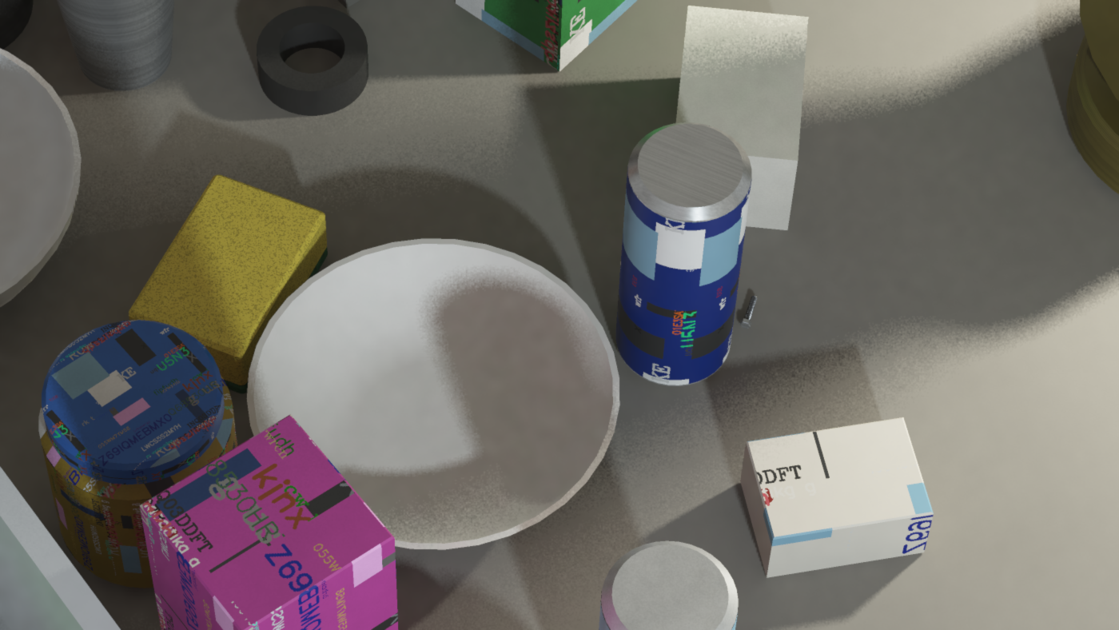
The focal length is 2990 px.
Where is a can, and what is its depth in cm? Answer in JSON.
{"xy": [682, 252], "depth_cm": 127.6}
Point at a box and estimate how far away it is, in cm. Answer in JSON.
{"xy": [835, 497], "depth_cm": 129.3}
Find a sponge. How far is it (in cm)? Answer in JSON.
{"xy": [233, 271], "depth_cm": 135.6}
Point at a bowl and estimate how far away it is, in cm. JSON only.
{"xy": [443, 386], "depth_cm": 135.7}
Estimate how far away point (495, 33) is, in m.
1.48
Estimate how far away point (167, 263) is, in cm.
135.8
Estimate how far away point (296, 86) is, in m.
1.44
